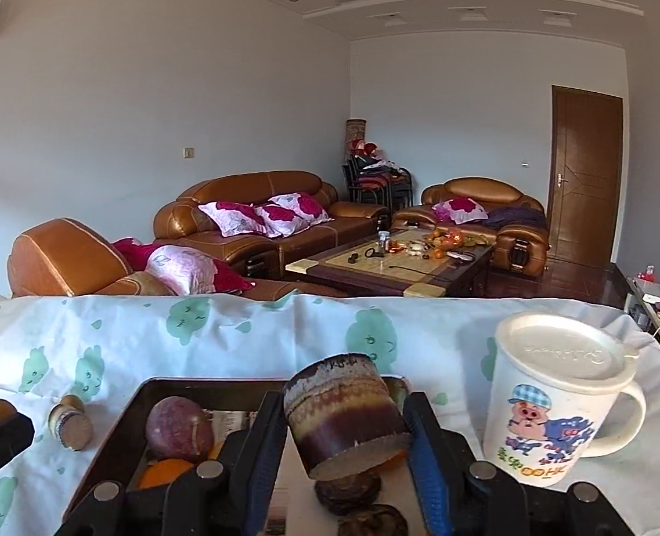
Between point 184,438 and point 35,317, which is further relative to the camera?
point 35,317

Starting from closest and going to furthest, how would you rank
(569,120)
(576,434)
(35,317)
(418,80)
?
(576,434)
(35,317)
(569,120)
(418,80)

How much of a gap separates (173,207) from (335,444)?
8.950 feet

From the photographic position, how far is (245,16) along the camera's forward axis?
2.813m

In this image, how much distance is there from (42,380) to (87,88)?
2.509 meters

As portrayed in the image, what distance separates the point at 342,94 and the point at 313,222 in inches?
91.34

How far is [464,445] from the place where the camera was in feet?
0.275

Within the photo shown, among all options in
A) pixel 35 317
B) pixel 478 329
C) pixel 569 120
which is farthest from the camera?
pixel 569 120

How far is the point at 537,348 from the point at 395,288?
4.180 ft

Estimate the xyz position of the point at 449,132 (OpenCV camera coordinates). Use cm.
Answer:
(141.9, -167.6, 394.6)

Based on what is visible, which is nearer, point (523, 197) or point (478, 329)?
point (478, 329)

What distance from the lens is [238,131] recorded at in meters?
3.106

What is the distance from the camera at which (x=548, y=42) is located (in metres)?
3.008

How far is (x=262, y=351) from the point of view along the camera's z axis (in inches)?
11.80

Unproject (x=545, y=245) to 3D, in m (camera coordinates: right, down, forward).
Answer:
(1.939, -0.257, 2.803)

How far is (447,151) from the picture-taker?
4012 mm

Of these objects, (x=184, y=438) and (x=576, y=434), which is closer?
(x=576, y=434)

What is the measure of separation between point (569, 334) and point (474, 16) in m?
4.304

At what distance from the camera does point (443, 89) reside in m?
3.846

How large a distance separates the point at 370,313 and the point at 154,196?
2.681 meters

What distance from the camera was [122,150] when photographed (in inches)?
86.52

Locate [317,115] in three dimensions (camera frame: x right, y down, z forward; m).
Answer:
(-0.161, -1.824, 3.986)

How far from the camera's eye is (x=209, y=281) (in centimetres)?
140.6
